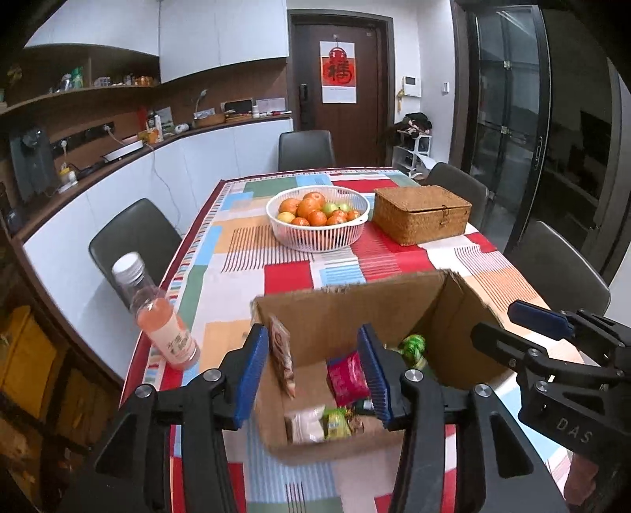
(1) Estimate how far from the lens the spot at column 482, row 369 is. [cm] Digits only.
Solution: 20.5
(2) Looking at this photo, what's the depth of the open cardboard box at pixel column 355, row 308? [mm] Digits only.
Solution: 263
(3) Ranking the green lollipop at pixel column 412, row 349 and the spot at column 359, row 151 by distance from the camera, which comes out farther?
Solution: spot at column 359, row 151
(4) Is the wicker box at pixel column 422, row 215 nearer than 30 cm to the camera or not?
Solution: No.
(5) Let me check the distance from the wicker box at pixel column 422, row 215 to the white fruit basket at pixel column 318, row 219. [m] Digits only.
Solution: 0.246
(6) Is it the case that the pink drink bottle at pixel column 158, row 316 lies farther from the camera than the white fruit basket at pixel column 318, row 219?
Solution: No.
